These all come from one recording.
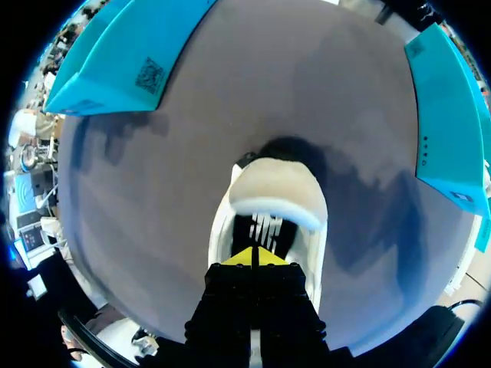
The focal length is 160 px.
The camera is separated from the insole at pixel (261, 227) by 0.148 m.
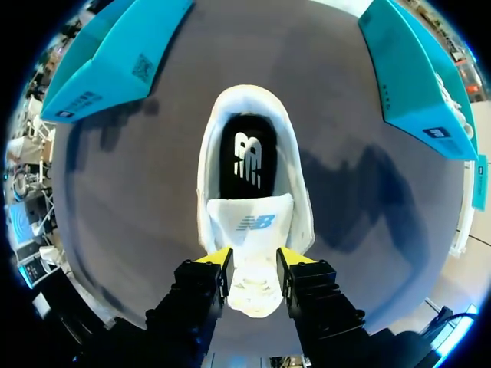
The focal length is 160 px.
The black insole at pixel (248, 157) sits 0.169 m from the camera.
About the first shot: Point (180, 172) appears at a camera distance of 0.191 m.
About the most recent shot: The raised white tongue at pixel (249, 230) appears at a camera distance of 0.117 m.
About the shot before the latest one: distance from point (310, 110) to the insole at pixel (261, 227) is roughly 0.143 m
